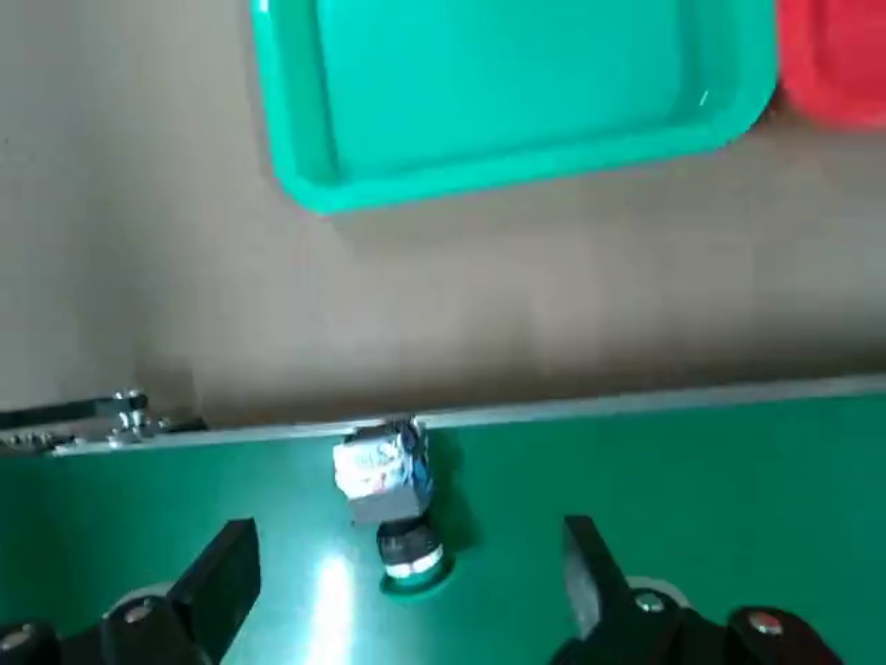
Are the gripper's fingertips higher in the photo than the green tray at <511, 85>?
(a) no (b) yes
a
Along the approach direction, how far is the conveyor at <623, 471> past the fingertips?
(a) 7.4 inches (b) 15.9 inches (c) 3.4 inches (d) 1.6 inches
c
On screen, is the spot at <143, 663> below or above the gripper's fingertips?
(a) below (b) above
a
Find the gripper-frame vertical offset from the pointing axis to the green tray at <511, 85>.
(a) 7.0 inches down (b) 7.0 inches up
b
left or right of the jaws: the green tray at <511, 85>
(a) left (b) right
b
